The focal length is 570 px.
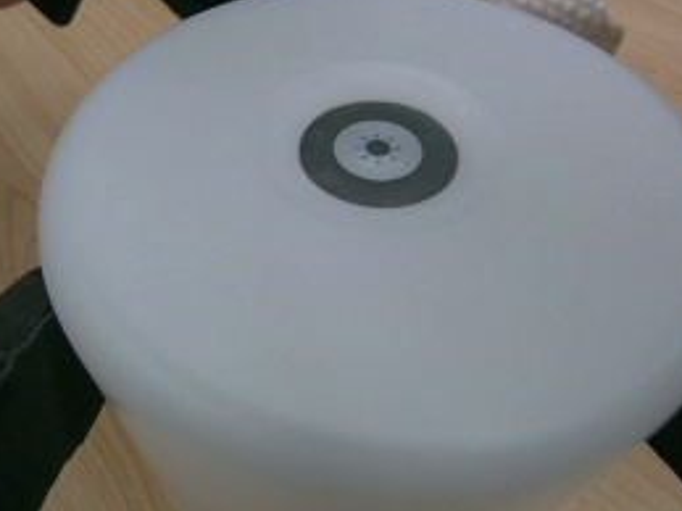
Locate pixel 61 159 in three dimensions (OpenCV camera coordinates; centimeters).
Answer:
(-3.2, -1.1, 6.3)

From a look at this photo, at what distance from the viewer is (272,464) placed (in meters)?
0.047

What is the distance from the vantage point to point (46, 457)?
0.222ft

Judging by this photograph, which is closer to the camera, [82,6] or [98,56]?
[98,56]

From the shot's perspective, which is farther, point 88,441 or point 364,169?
point 88,441

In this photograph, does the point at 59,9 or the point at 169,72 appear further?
the point at 59,9

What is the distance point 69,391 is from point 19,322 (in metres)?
0.012

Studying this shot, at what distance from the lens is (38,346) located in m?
0.064

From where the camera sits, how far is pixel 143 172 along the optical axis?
0.199ft

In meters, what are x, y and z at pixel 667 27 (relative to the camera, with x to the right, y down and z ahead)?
(0.177, -0.124, 0.317)

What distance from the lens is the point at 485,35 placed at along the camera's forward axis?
0.077m

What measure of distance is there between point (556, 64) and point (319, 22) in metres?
0.032

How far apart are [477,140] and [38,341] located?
56 millimetres

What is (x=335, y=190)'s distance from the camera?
2.39 inches

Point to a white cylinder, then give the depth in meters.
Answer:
(380, 322), 0.052 meters

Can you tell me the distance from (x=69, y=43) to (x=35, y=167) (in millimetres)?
96

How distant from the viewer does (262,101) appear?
0.068 meters

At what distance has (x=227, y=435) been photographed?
0.155ft
